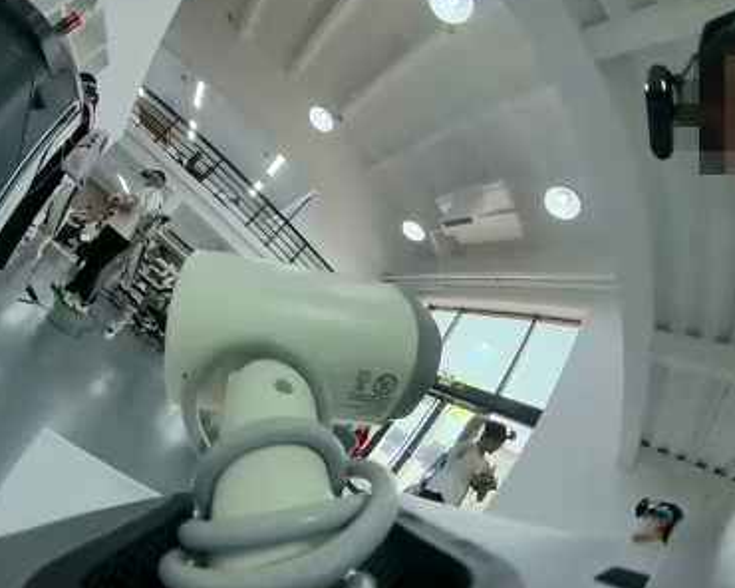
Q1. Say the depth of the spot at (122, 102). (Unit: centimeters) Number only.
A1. 242.5

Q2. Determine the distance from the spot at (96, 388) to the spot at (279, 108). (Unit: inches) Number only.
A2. 277.3

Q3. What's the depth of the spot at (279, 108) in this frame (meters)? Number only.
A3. 6.334

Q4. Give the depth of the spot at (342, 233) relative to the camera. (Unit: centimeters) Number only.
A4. 784.5

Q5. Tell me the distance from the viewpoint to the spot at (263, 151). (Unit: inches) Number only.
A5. 285.8

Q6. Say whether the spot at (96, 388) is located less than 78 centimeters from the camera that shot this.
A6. No.

